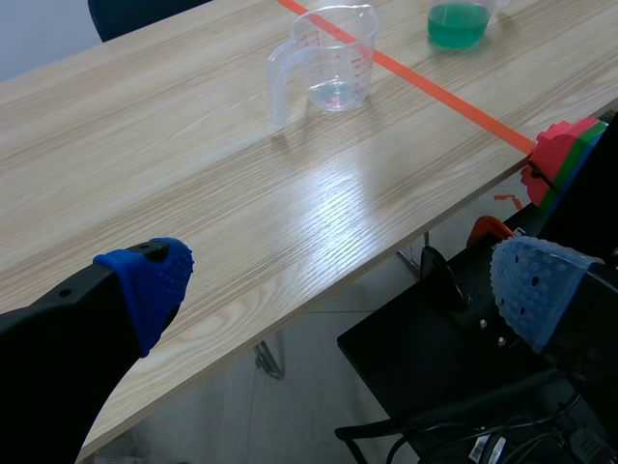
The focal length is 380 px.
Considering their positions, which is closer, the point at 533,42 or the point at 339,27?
the point at 339,27

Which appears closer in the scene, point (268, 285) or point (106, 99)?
point (268, 285)

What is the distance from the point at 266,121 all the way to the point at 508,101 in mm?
277

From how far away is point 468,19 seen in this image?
1.536 ft

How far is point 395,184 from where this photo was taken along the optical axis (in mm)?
372

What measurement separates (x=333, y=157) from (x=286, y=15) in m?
0.339

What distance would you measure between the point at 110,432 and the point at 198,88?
16.34 inches

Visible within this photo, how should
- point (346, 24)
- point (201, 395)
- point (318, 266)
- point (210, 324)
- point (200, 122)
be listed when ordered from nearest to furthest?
point (210, 324) < point (318, 266) < point (346, 24) < point (200, 122) < point (201, 395)

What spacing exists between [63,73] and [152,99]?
0.186 m

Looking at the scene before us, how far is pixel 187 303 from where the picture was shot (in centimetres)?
32.0

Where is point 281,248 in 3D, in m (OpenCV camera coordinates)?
(-0.027, 0.008, 0.342)

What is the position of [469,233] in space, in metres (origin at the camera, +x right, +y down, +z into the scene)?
(0.474, -0.020, 1.136)

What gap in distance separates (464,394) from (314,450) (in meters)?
0.548

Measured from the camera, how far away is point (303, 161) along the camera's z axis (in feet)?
1.323

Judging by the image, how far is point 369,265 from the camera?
0.329m

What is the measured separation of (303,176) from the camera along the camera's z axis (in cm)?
39.1

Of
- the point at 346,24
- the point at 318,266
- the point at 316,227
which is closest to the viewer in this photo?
the point at 318,266

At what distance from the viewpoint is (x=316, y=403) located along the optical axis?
94.3cm

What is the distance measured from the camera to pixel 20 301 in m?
0.338

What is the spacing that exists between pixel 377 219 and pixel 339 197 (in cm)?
4.5

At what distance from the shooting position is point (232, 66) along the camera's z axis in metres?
0.529

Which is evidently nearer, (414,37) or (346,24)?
(346,24)

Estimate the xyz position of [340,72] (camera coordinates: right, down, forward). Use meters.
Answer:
(0.030, -0.178, 0.399)
